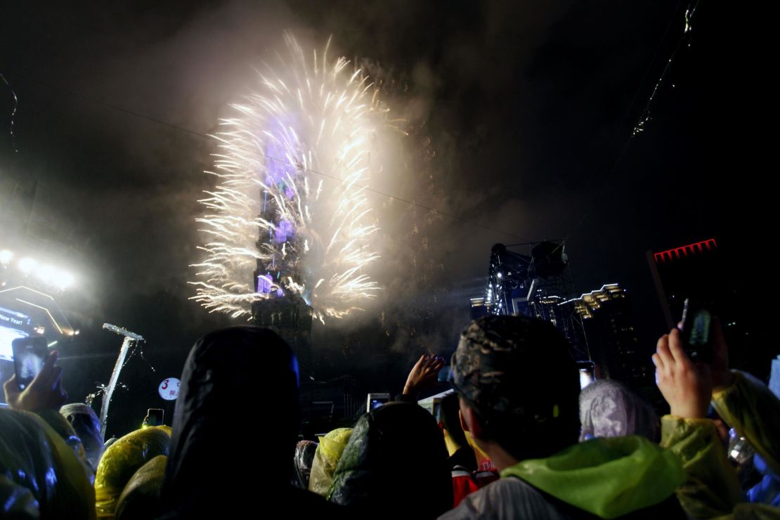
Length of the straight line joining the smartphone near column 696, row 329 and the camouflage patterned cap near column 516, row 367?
0.43 m.
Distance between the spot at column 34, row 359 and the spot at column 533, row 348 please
1.22 m.
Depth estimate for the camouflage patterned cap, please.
0.74 m.
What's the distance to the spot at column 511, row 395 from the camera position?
0.73 m.
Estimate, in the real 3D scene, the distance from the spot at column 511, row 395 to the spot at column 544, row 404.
0.06 m.
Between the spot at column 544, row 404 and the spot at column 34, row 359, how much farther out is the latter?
0.32 m.
